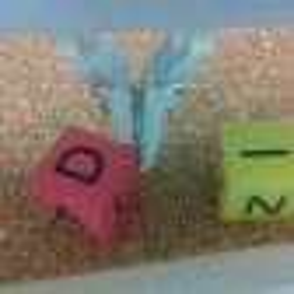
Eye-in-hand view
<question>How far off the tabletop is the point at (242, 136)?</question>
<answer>0.036 meters</answer>
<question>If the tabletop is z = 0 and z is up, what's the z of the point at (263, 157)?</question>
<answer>0.036 meters</answer>
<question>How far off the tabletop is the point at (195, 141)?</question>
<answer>0.000 meters</answer>
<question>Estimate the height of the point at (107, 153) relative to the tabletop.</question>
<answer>0.033 meters</answer>
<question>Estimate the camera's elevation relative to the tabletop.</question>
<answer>0.173 meters</answer>
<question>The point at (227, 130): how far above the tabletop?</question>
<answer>0.036 meters</answer>
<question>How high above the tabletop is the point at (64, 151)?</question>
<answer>0.043 meters</answer>
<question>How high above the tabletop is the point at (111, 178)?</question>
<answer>0.041 meters</answer>
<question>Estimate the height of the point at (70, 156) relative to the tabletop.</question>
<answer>0.043 meters</answer>
